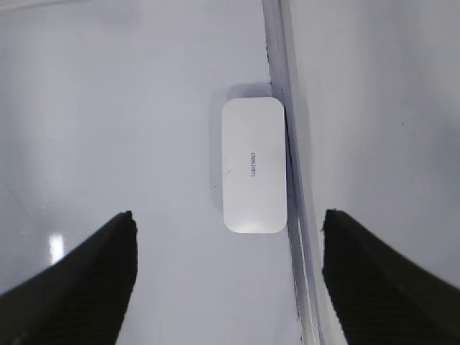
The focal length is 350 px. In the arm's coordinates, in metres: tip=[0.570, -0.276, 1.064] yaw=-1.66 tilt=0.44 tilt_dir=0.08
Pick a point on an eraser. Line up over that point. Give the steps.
Eraser: at (253, 165)
Spot straight below the gripper: (243, 187)
Gap right in the picture: about 0.011 m
Gap up in the picture: about 0.021 m
Picture right, in the arm's axes = (cos(yaw), sin(yaw)) = (cos(-1.66), sin(-1.66)) = (-0.089, -0.996)
Picture up, in the arm's axes = (-sin(yaw), cos(yaw)) = (0.996, -0.089)
Move = gap right * picture right + gap up * picture up = 0.011 * (-0.089, -0.996) + 0.021 * (0.996, -0.089) = (0.020, -0.013) m
Target = tip + move = (0.570, -0.276) + (0.020, -0.013) = (0.590, -0.289) m
Distance to move = sqrt(0.020^2 + (-0.013)^2) = 0.024 m
Already lined up (within 0.02 m)? 0.024 >= 0.02, so no
